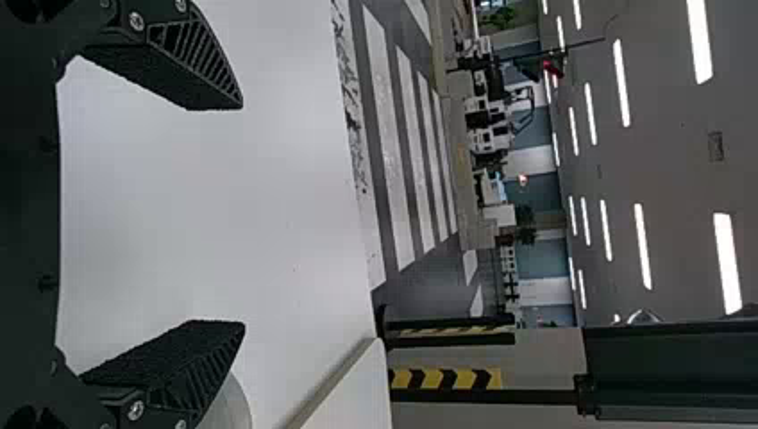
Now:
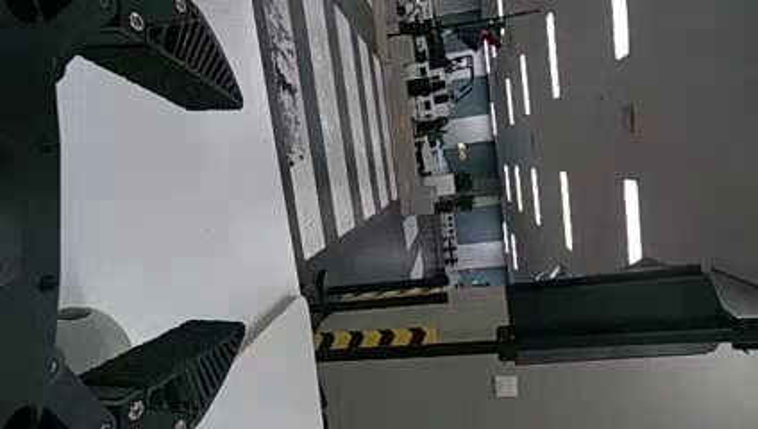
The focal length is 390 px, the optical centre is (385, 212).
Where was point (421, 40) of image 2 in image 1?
[479, 74]
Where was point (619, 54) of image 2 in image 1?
[701, 77]
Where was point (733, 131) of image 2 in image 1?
out of view
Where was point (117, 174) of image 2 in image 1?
[221, 218]
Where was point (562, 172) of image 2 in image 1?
[636, 204]
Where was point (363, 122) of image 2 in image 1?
[423, 155]
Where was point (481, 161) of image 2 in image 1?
[543, 193]
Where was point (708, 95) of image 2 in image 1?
out of view
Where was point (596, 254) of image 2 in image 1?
[680, 295]
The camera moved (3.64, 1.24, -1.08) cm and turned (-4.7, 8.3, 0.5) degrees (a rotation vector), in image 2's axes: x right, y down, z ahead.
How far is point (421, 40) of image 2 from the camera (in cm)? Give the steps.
Same point in image 1: (479, 74)
Lens distortion: small
With the camera's turn undone = (479, 74) rotated by (4.7, -8.3, -0.5) degrees = (422, 40)
Shift in x = 422 - 421 = 1 px, too small to triangulate
Estimated depth ≈ 851.1 cm
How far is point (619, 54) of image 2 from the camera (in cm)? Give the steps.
Same point in image 1: (701, 77)
Lens distortion: small
With the camera's turn undone = (701, 77) rotated by (4.7, -8.3, -0.5) degrees = (623, 53)
Shift in x = 623 - 619 = 4 px, too small to triangulate
Estimated depth ≈ 366.4 cm
